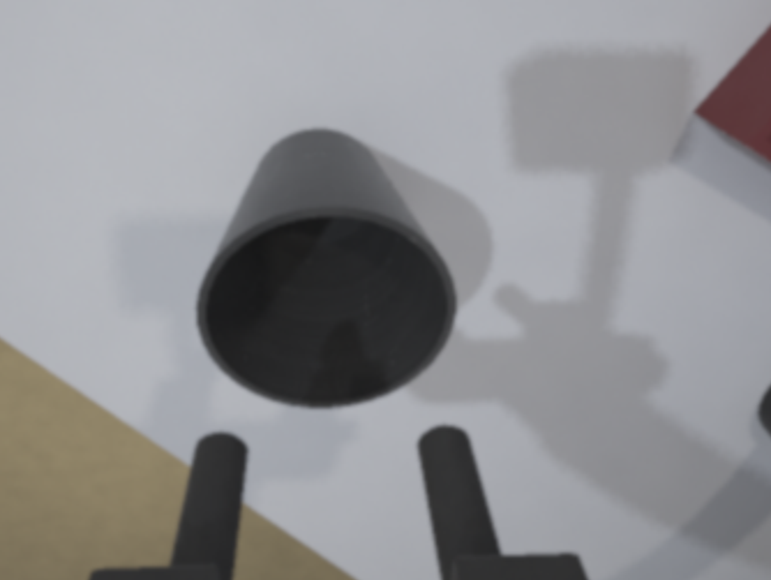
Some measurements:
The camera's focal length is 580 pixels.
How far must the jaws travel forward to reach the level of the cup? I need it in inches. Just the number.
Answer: 4.4
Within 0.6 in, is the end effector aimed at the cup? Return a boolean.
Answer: false
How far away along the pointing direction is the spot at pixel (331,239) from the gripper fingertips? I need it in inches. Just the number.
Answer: 5.4
